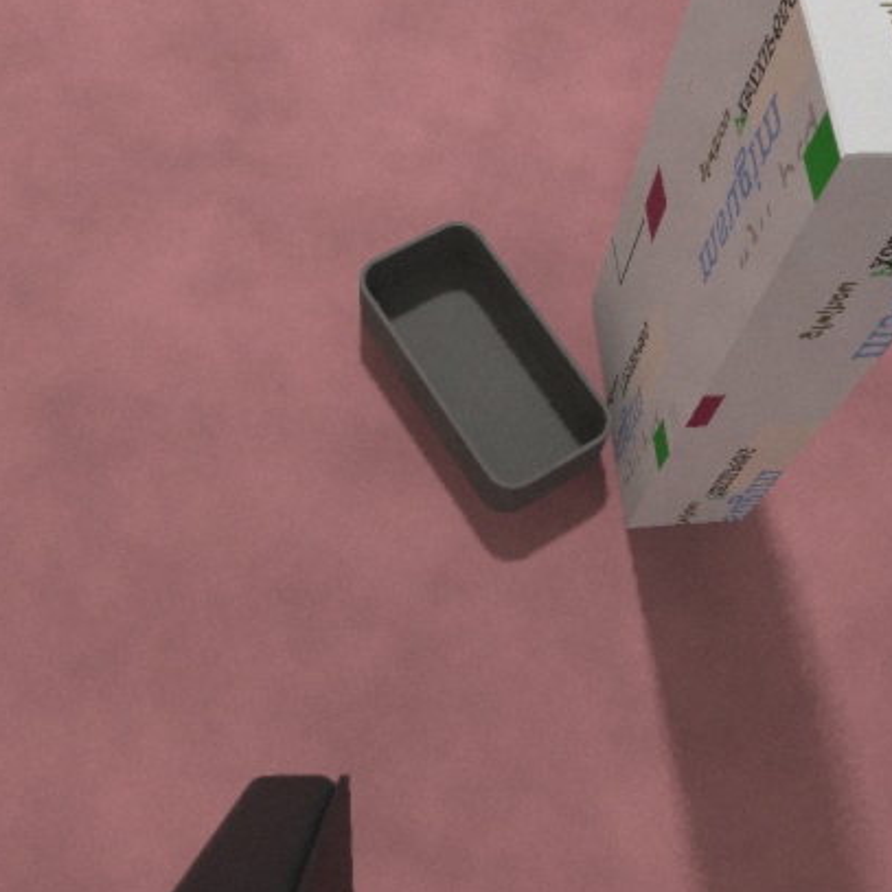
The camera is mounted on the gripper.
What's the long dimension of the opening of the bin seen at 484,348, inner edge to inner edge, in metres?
0.104

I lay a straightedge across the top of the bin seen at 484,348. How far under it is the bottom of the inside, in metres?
0.025

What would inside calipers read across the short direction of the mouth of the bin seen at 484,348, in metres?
0.049

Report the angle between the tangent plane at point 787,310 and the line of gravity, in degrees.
0

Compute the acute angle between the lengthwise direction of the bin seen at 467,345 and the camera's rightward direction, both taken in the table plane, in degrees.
58

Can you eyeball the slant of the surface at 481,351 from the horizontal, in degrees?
0

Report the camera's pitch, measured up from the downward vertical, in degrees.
23

